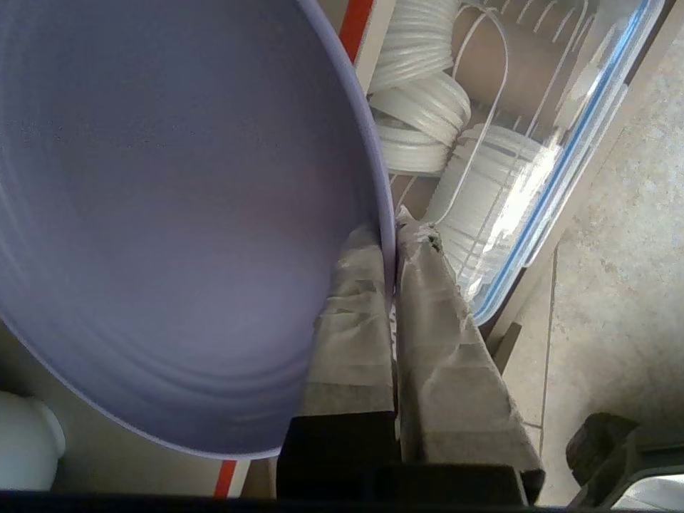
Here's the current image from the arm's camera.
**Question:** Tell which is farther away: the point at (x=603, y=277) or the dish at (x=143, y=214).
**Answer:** point at (x=603, y=277)

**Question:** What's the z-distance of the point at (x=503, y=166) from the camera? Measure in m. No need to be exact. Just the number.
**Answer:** 0.35

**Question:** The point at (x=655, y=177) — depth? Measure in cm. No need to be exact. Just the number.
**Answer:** 54

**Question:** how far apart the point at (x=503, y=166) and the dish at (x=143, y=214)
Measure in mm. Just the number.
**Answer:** 259

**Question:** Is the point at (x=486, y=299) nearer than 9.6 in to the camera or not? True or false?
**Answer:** false

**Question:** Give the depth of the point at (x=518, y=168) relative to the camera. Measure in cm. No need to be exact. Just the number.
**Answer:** 34

